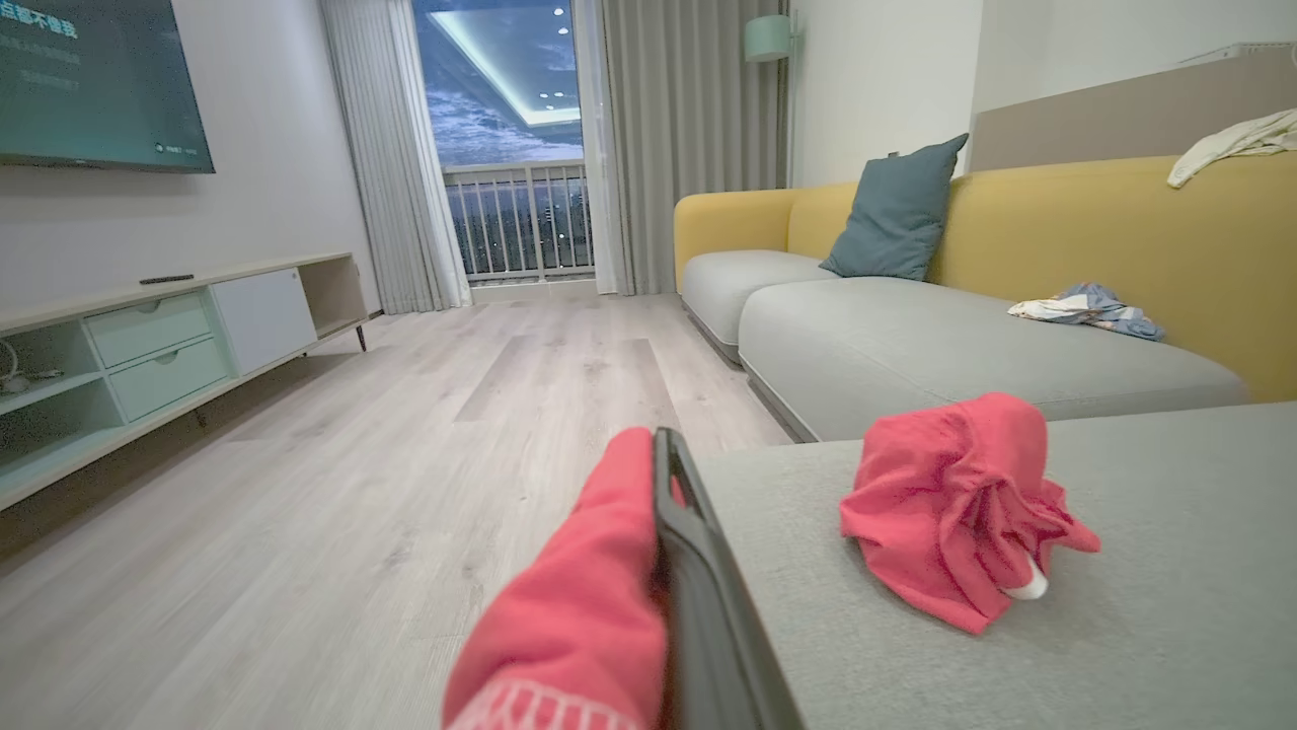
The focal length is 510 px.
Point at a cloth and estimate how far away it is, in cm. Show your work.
Position in the image: (952, 505)
Opposite edges: (870, 568), (1046, 445)
Span in pixels = √((1046 − 870)² + (568 − 445)²) = 215 px
Actual span ≈ 14.1 cm
Distance from the camera = focal length × actual span ÷ span in pixels = 510 × 14.1 ÷ 215 = 33.4 cm
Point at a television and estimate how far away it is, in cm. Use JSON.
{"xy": [96, 89], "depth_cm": 143.9}
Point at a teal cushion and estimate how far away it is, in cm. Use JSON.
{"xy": [885, 246], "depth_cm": 159.4}
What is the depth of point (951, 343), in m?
0.884
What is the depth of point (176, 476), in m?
1.381
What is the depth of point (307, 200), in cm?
275.2
